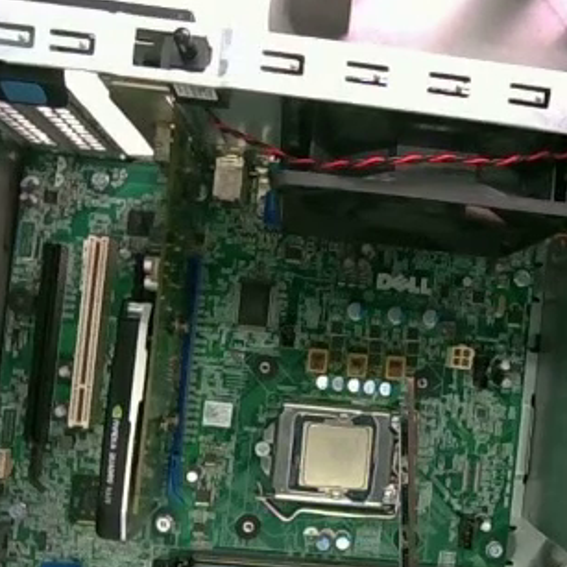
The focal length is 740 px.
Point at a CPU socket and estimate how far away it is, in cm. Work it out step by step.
Location: (337, 455)
Endpoints: (328, 505), (335, 407)
Size in pixels = sqrt((335 - 328)^2 + (505 - 407)^2) = 98 px
Physical size ≈ 4.6 cm
Distance = focal length * physical size / size in pixels = 740 * 4.6 / 98 = 34.7 cm
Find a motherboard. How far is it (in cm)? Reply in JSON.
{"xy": [222, 385], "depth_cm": 34.2}
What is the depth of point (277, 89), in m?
0.19
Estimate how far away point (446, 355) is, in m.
0.35
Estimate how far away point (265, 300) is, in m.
0.34
